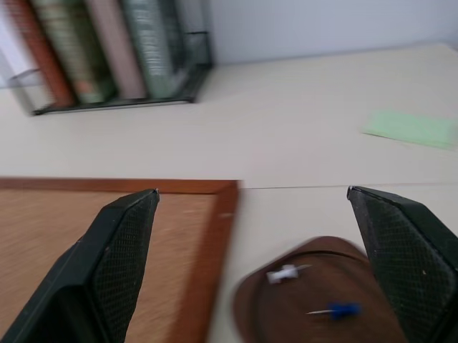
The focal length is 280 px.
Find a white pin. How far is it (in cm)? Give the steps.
Pixel: (284, 273)
Edges: (268, 278), (308, 265)
Apparent span = sqrt((308 - 268)**2 + (278 - 265)**2) = 42 px
Actual span ~ 2.6 cm
Depth = focal length * actual span / apparent span = 280 * 2.6 / 42 = 17.3 cm
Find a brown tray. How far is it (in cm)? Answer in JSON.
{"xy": [322, 292], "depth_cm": 15.7}
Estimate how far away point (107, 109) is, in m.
0.446
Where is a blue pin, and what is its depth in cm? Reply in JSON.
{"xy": [337, 310], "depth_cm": 14.7}
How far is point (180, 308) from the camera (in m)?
0.158
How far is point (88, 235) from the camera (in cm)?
6.6
